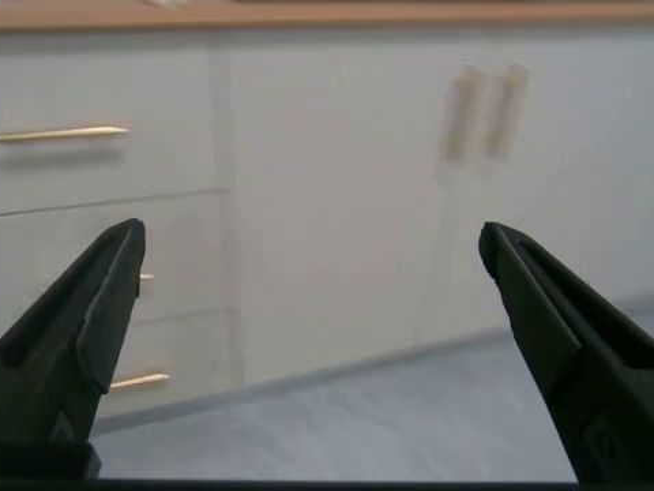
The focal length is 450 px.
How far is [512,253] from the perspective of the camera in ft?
0.366

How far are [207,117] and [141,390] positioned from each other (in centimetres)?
58.4

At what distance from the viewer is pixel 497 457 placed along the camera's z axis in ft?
3.192

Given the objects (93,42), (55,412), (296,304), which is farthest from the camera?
(296,304)

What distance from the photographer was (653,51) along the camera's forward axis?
876 millimetres

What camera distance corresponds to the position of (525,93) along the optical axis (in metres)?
0.816

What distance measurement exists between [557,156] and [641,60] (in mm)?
210

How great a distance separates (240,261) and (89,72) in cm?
38.2

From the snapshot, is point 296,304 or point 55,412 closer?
point 55,412

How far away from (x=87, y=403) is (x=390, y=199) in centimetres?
78.6

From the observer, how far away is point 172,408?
91.2 centimetres

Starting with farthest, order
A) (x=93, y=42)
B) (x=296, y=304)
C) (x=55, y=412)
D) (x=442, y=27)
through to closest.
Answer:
(x=296, y=304) > (x=442, y=27) > (x=93, y=42) > (x=55, y=412)

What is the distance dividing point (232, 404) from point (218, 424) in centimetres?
5.3

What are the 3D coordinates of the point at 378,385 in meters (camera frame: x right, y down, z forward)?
(0.114, 0.324, 1.042)

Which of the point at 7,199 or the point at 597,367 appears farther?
the point at 7,199

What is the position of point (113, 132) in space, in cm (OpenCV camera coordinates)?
(-28.4, -15.0, 56.0)

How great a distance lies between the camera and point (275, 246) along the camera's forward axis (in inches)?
31.14

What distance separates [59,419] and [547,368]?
0.310ft

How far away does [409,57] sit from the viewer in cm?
68.7

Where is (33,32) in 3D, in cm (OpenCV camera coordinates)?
(-33.3, -24.3, 46.5)

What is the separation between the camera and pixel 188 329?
818 millimetres

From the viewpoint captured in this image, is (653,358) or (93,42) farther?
(93,42)

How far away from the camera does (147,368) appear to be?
0.836 meters
